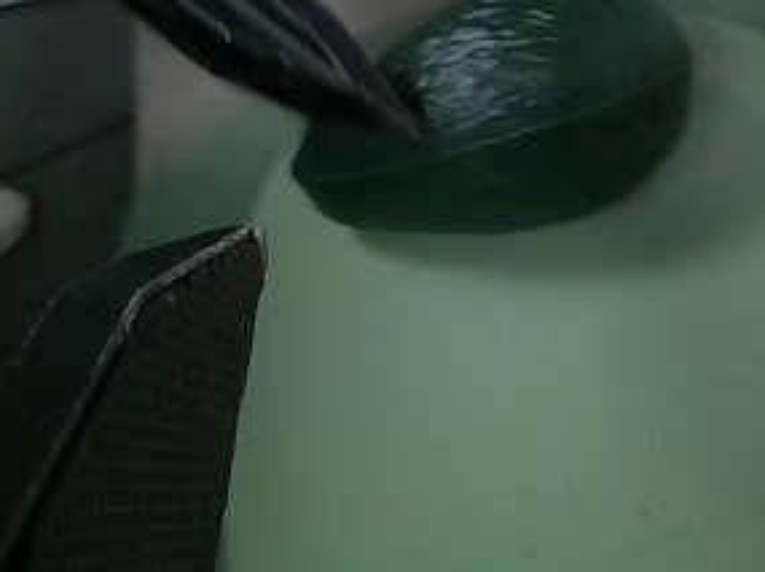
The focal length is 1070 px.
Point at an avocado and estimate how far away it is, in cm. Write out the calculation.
Pixel: (497, 92)
Edge pixels: (319, 209), (679, 29)
Apparent size = sqrt((679 - 319)^2 + (209 - 29)^2) = 402 px
True size ≈ 8.6 cm
Distance = focal length * true size / apparent size = 1070 * 8.6 / 402 = 22.9 cm
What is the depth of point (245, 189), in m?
0.256
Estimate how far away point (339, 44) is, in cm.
20.4
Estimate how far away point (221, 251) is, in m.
0.090
